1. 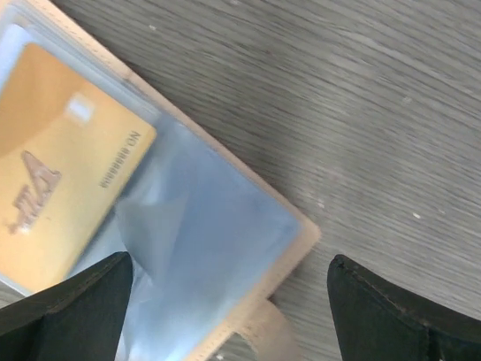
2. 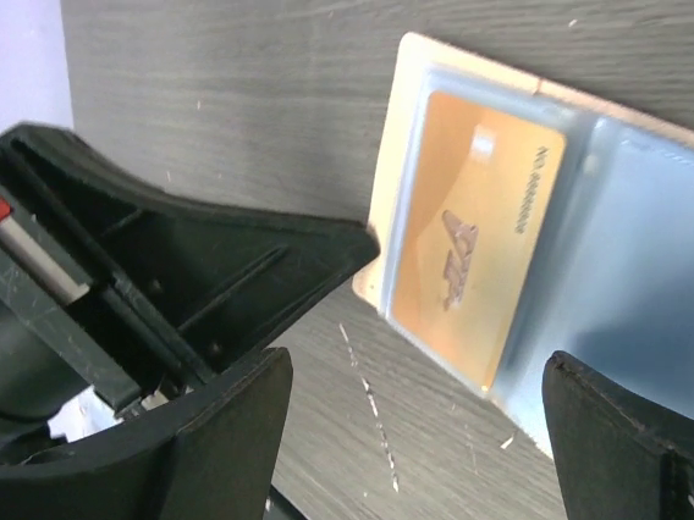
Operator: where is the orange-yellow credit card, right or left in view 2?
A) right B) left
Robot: A
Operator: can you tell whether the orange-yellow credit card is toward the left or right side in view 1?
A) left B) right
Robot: A
